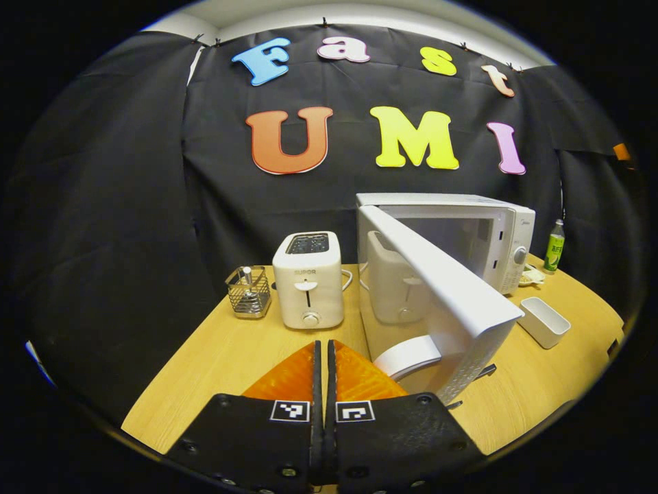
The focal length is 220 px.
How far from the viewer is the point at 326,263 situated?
1.107 ft

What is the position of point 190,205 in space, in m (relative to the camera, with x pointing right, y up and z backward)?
(-0.474, 0.164, -0.634)

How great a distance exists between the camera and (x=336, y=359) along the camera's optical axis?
11.3 cm

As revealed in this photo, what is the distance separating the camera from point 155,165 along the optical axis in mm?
478

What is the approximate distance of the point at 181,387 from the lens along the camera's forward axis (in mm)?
208

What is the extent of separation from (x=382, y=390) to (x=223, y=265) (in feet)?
2.511

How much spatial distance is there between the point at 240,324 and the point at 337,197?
0.529m

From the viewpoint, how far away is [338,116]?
0.644 meters

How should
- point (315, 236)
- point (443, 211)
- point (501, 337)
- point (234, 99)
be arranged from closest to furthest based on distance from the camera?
1. point (501, 337)
2. point (443, 211)
3. point (315, 236)
4. point (234, 99)

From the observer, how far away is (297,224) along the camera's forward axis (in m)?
0.717

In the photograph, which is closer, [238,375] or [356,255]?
[238,375]

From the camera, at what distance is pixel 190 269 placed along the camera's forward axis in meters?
0.639

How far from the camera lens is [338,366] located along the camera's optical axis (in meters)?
0.104

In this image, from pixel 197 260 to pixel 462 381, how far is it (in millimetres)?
788

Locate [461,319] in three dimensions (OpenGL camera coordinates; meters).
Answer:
(0.057, -0.035, -0.077)

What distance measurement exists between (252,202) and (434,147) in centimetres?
70.1

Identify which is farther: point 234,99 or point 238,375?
point 234,99
